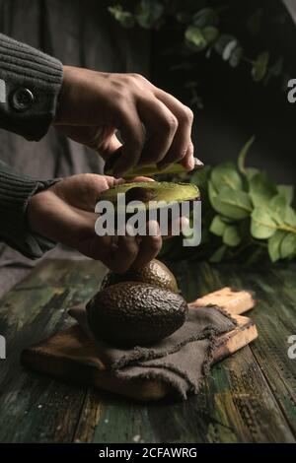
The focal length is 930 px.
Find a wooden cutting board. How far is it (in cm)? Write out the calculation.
Pixel: (93, 370)
Edge pixels: (24, 364), (253, 323)
Size in the image = sqrt((253 - 24)^2 + (364 - 323)^2) = 233 px
Actual size: about 23.4 cm
Depth = focal length * actual size / size in the image = 930 * 23.4 / 233 = 93.4 cm
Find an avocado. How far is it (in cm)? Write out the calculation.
Pixel: (135, 313)
Edge pixels: (87, 315), (186, 311)
Size in the image = sqrt((186 - 87)^2 + (315 - 311)^2) = 99 px
Actual size: about 9.9 cm
Depth = focal length * actual size / size in the image = 930 * 9.9 / 99 = 93.0 cm
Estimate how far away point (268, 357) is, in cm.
99.8
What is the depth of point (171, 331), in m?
0.939
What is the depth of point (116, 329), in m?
0.914
